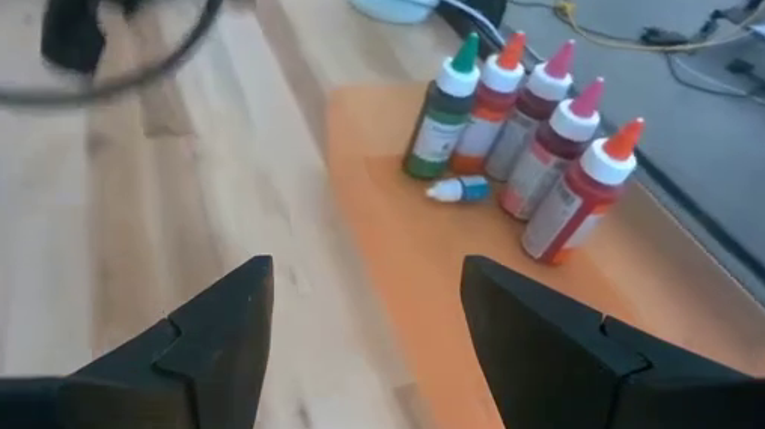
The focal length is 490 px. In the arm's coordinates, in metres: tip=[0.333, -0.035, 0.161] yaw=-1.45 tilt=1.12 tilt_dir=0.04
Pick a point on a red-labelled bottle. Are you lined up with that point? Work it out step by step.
Red-labelled bottle: pixel (583, 194)
Going straight down, the gripper lands: below the image
Offset right in the image: about 0.170 m
Offset up in the image: about 0.144 m
Image right, in the arm's axes = (cos(yaw), sin(yaw)) = (cos(-1.45), sin(-1.45)) = (0.121, -0.993)
Image up, in the arm's axes = (-sin(yaw), cos(yaw)) = (0.993, 0.121)
Move = offset right * image right + offset up * image up = 0.170 * (0.121, -0.993) + 0.144 * (0.993, 0.121) = (0.164, -0.151) m
New position = tip + move = (0.333, -0.035) + (0.164, -0.151) = (0.497, -0.186) m
Distance to move = sqrt(0.164^2 + (-0.151)^2) = 0.223 m
Lined up (within 0.02 m)? 0.223 >= 0.02, so no
